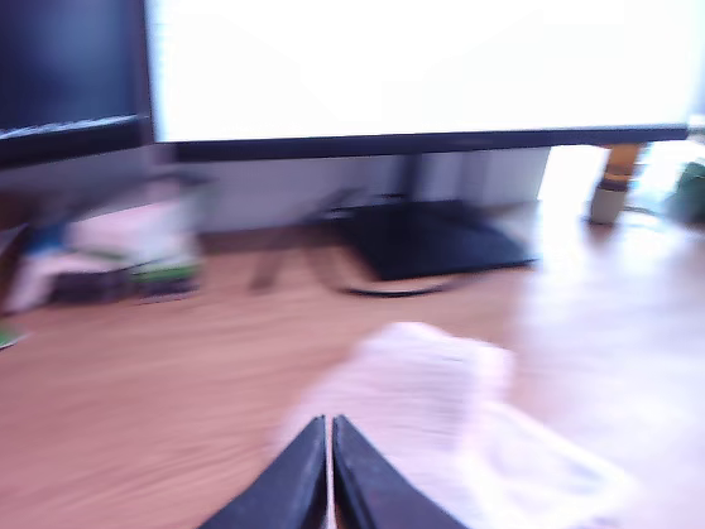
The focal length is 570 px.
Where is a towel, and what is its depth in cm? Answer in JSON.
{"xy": [440, 404], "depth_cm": 36.6}
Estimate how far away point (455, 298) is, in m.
0.494
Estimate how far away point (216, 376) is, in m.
0.380
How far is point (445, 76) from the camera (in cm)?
48.8
